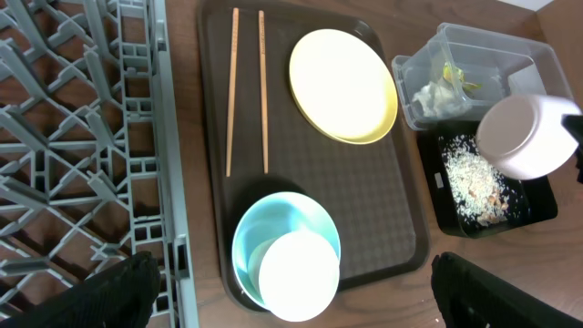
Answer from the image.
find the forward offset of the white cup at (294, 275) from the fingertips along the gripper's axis 11.6cm in the pointing direction.
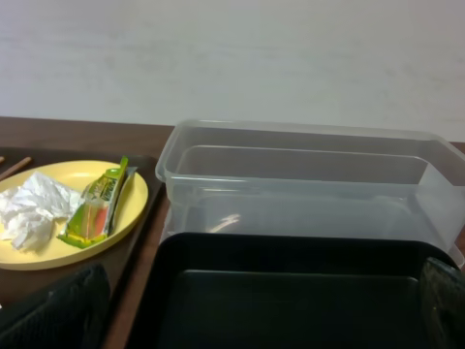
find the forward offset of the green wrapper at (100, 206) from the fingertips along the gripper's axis 22.8cm in the pointing direction.
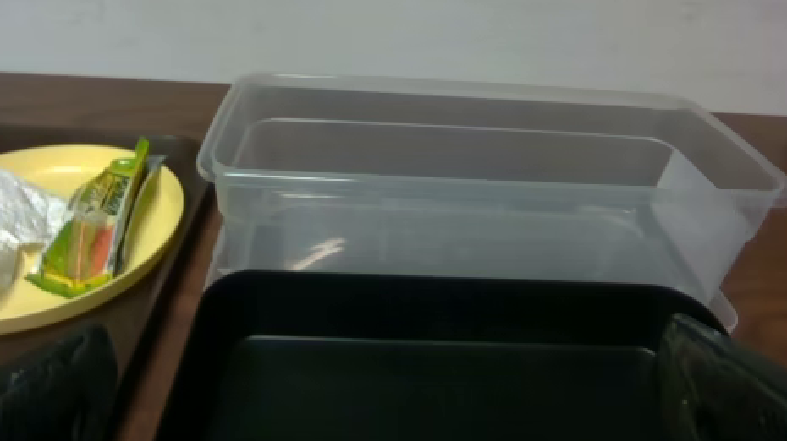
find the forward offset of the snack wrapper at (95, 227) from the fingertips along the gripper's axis 22.5cm in the pointing direction.
